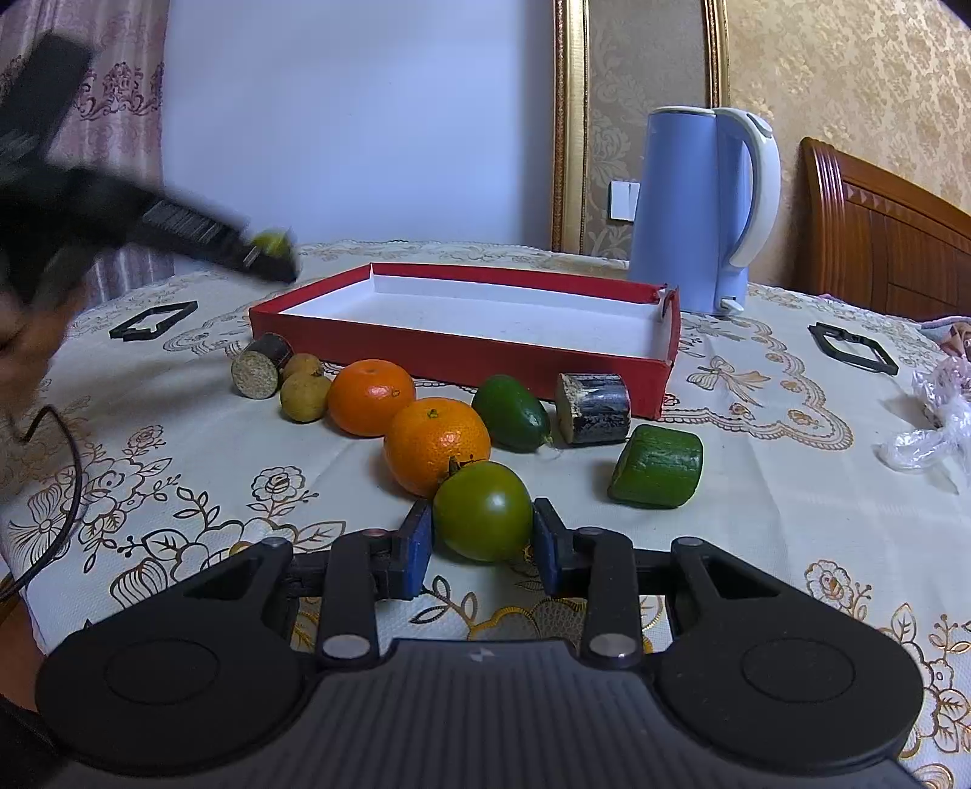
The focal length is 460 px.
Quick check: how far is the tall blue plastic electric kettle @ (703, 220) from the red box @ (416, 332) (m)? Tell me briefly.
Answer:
It's about 0.338 meters.
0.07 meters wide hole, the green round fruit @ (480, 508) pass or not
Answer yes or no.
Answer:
yes
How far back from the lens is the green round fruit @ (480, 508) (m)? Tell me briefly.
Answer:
Close to 0.128 meters.
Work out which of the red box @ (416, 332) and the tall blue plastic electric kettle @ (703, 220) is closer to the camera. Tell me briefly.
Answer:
That's the red box.
